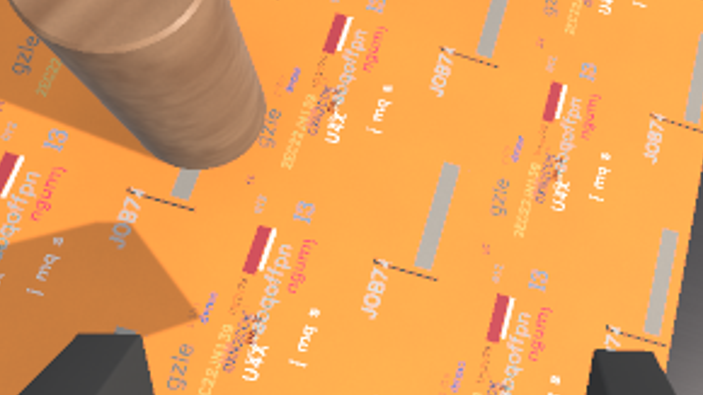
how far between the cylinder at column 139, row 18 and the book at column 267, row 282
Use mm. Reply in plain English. The segment joining the cylinder at column 139, row 18 and the book at column 267, row 282 has a length of 75 mm.
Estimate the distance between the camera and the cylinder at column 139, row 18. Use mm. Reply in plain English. Along the camera's viewing axis, the cylinder at column 139, row 18 is 122 mm out.
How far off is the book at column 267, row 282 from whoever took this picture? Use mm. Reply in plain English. In this image, the depth of the book at column 267, row 282 is roughly 174 mm.
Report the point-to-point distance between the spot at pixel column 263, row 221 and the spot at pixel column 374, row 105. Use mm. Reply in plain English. The spot at pixel column 374, row 105 lies at a distance from the spot at pixel column 263, row 221 of about 44 mm.
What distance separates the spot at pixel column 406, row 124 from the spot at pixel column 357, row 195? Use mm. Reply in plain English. Straight-line distance, the spot at pixel column 406, row 124 to the spot at pixel column 357, row 195: 24 mm.
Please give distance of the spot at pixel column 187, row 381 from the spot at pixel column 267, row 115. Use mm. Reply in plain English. The distance from the spot at pixel column 187, row 381 to the spot at pixel column 267, row 115 is 72 mm.
